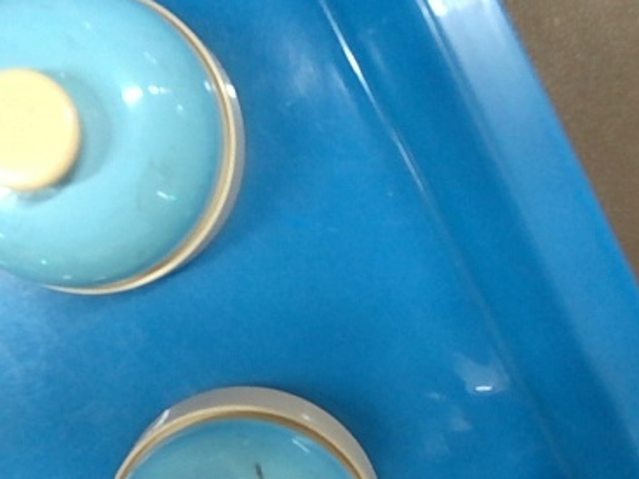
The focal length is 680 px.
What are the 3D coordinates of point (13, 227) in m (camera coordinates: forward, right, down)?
(0.117, -0.054, -0.002)

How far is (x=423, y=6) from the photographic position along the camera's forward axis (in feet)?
0.399

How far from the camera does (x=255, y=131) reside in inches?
6.06

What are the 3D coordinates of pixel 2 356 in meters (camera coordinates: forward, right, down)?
(0.158, -0.076, 0.028)

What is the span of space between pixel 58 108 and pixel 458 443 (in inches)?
4.48

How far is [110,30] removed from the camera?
0.120 m

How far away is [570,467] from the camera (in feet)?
0.509

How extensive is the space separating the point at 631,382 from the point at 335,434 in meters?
0.061

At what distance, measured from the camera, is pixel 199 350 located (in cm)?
15.8

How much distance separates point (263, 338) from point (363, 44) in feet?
0.228

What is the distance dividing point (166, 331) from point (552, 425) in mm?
92

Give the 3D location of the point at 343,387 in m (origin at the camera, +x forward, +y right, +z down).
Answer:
(0.158, 0.006, 0.035)

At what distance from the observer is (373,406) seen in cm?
15.8

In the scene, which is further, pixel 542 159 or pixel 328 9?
pixel 328 9

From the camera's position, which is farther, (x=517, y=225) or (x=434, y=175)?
(x=434, y=175)

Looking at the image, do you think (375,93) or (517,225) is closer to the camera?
(517,225)

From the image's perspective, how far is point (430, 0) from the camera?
0.121 meters

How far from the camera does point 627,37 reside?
153 millimetres

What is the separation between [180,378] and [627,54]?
125 mm

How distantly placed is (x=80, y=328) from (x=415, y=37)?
9.9cm

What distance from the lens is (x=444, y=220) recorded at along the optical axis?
153mm
